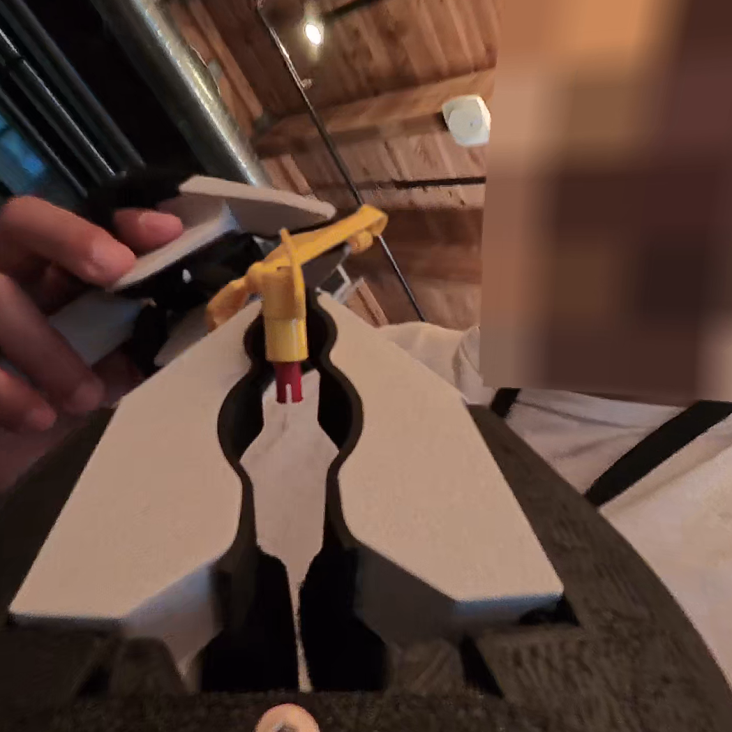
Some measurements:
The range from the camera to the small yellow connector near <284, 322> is 109 millimetres.
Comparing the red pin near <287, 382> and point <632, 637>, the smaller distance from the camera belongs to point <632, 637>.
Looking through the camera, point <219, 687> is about 233 millimetres away.
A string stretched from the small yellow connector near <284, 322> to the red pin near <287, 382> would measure 14 millimetres.
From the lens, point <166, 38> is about 3310 millimetres away.
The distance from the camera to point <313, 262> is 182 millimetres.
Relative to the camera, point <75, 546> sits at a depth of 68 millimetres.
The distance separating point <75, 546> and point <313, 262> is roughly 129 millimetres.
